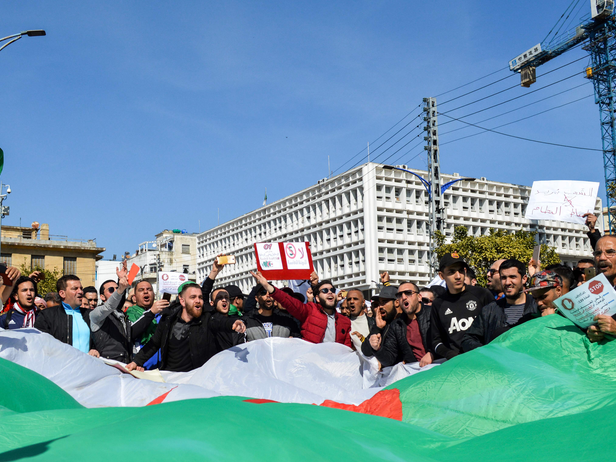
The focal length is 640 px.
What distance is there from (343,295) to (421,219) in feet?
150

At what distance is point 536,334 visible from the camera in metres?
4.39

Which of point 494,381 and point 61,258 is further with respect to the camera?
point 61,258

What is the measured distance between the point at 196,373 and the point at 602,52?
49.1 m

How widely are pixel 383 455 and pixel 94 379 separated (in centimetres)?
362

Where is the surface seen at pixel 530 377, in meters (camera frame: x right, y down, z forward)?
(1.32, 0.87, 3.84)

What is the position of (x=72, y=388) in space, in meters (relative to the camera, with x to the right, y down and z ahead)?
(-1.90, 1.27, 5.09)

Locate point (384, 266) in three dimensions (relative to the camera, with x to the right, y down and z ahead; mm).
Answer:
(6946, 3236, 58476)

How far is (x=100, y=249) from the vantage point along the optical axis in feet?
222

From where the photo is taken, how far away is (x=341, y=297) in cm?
1332

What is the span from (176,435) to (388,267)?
56801mm

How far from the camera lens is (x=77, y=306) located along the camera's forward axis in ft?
21.9

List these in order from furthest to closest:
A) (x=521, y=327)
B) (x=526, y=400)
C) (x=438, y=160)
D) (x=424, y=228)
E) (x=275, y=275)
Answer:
(x=424, y=228), (x=438, y=160), (x=275, y=275), (x=521, y=327), (x=526, y=400)

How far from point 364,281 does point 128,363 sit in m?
51.9

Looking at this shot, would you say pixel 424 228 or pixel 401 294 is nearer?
pixel 401 294

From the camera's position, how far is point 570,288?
565cm

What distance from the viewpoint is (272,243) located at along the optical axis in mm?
11040

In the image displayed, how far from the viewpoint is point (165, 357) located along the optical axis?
21.1 feet

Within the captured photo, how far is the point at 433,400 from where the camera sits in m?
4.06

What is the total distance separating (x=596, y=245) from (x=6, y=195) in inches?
1301

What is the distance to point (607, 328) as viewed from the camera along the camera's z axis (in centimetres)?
400

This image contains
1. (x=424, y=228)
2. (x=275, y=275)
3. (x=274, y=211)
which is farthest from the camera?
(x=274, y=211)

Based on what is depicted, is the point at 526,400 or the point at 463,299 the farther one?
the point at 463,299
